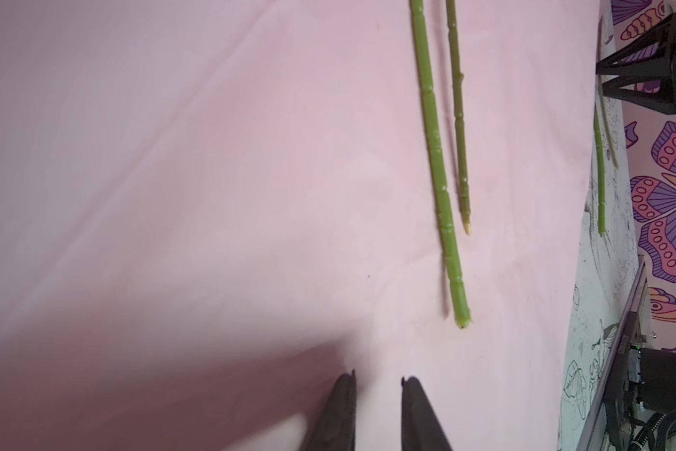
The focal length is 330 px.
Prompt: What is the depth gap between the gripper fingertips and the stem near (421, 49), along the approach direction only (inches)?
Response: 3.1 inches

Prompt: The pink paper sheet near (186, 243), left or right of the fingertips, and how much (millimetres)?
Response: 39 millimetres left

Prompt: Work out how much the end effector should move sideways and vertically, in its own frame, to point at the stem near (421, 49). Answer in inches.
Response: 0.8 inches right, then 3.3 inches up

